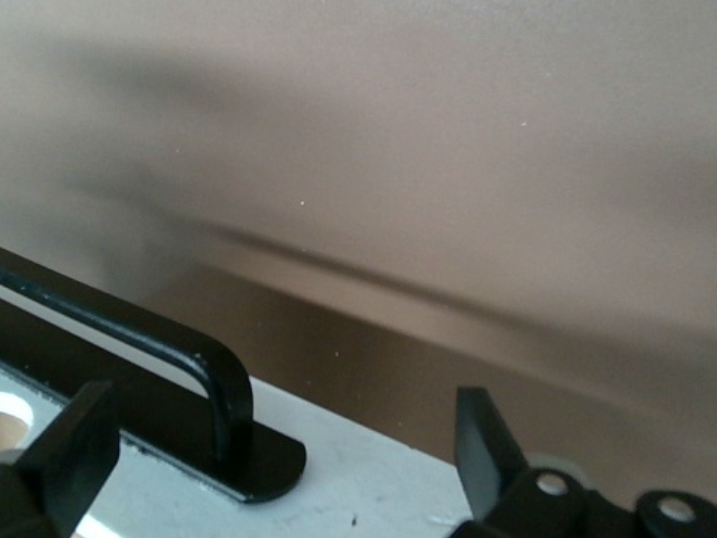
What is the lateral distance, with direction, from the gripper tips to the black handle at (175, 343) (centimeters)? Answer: Probably 3.5cm to the left.
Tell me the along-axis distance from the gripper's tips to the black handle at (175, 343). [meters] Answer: About 0.008m along the axis.
